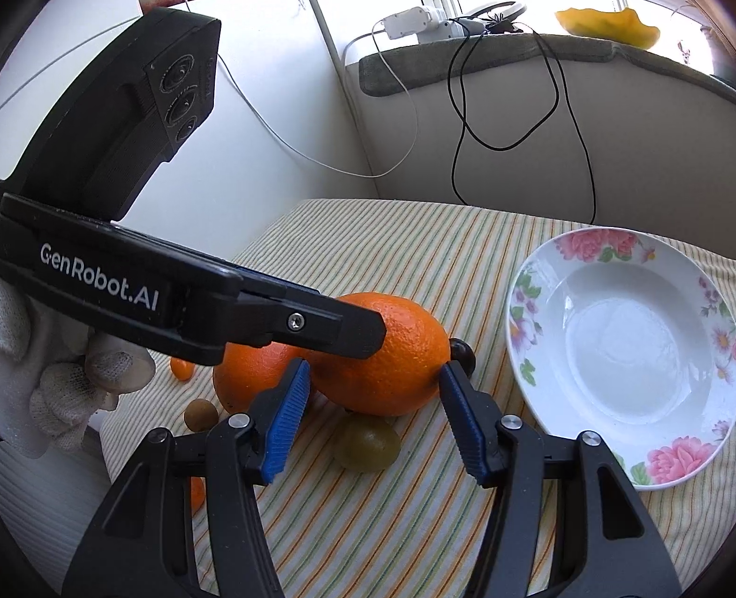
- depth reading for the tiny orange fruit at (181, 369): 21.5 centimetres.
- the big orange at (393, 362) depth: 11.3 centimetres.
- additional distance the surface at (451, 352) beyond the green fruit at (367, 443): 2.7 centimetres.
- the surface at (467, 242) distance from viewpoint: 23.8 centimetres.
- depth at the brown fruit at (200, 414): 16.9 centimetres.
